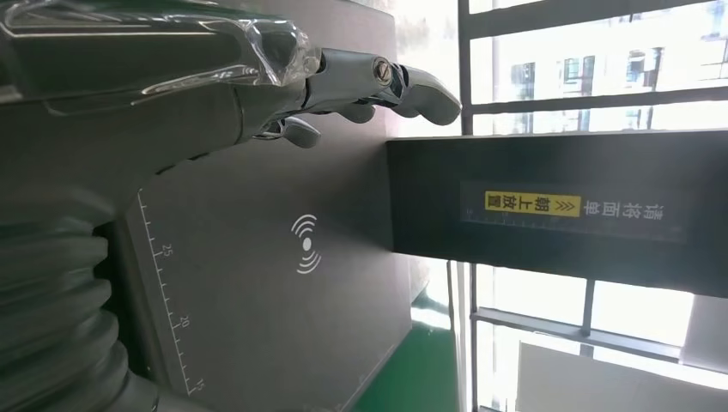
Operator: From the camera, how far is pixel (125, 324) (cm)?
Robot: 22.0 centimeters.
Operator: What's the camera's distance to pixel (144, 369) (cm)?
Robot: 22.8 centimeters.
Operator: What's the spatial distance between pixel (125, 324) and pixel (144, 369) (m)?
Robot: 0.032 meters.
